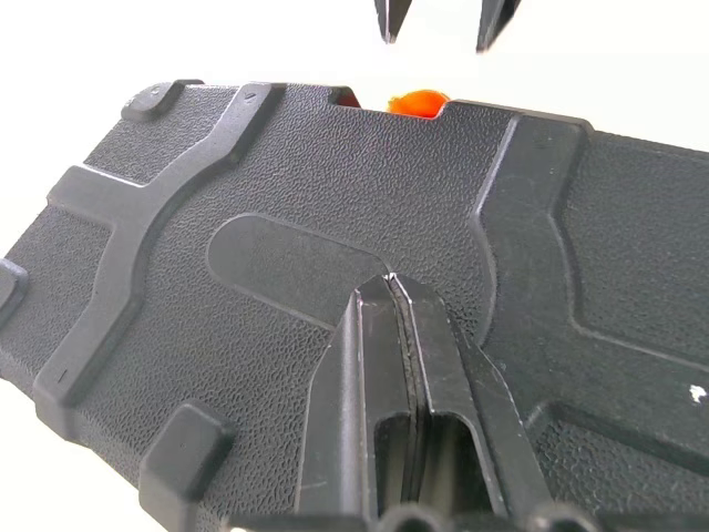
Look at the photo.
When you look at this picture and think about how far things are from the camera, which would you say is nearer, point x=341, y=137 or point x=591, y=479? point x=591, y=479
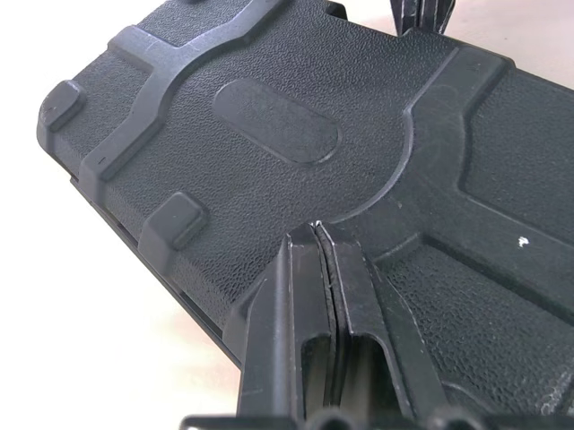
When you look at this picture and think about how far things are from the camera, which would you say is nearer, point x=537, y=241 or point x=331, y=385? point x=331, y=385
